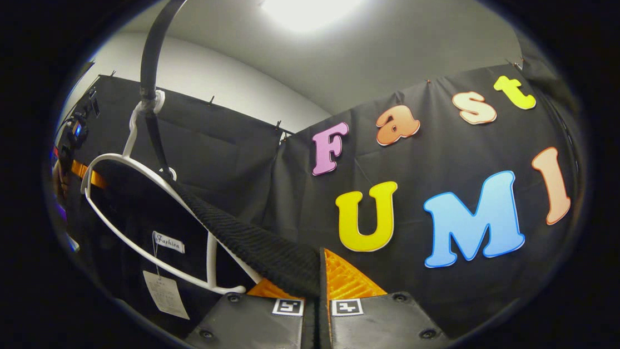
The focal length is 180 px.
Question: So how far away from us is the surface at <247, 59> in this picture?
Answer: 1.49 metres

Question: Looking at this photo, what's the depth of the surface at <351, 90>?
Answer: 2.21 metres

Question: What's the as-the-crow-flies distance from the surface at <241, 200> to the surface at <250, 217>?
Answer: 0.16 metres

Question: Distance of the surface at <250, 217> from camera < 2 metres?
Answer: yes

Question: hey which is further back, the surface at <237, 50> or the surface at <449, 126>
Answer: the surface at <237, 50>

